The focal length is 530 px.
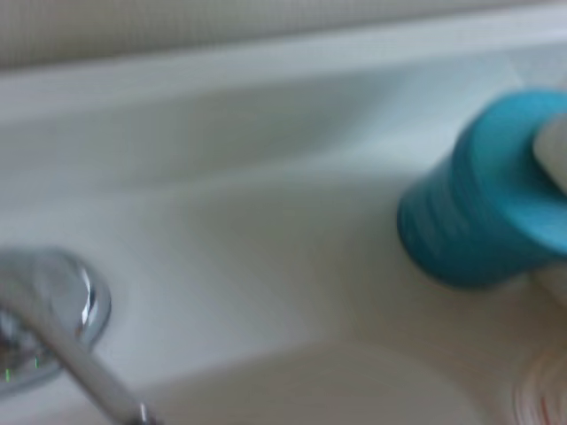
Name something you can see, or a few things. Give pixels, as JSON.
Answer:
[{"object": "chrome lever", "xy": [81, 359]}]

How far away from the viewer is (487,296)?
0.23 m

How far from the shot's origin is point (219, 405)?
0.19m

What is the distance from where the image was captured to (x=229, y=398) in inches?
7.59

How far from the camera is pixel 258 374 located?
19.8 cm
